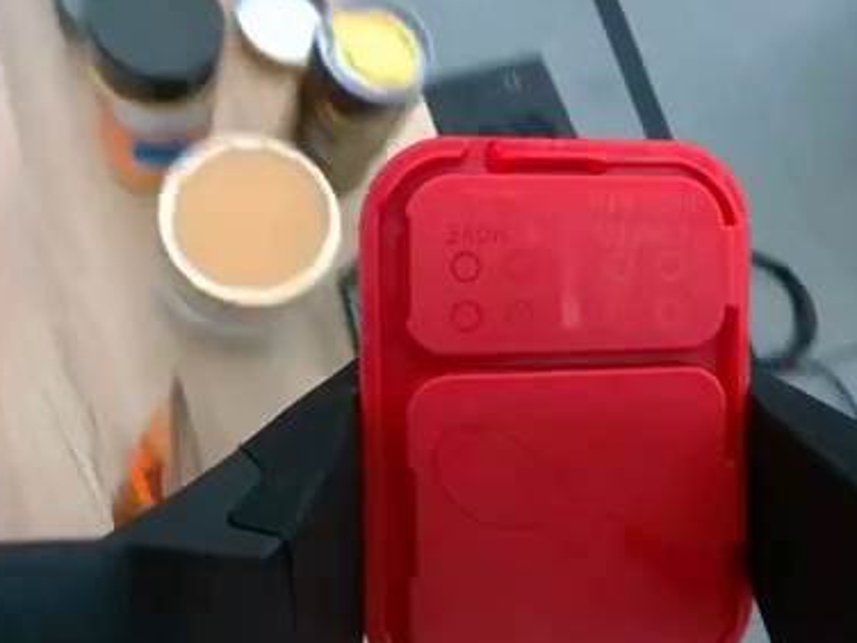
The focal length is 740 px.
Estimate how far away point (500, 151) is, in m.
0.087
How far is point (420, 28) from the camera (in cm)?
30.1
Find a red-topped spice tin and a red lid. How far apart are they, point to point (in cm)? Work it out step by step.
Red-topped spice tin: pixel (552, 395), depth ≈ 8.4 cm
Red lid: pixel (436, 306), depth ≈ 8.4 cm
Offset in the image plane ≈ 1.7 cm
Depth offset = 8.4 − 8.4 = 0.0 cm
Straight-line distance = √(offset in the image plane² + depth offset²) = √(1.7² + 0.0²) = 1.7 cm
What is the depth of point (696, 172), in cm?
9.0
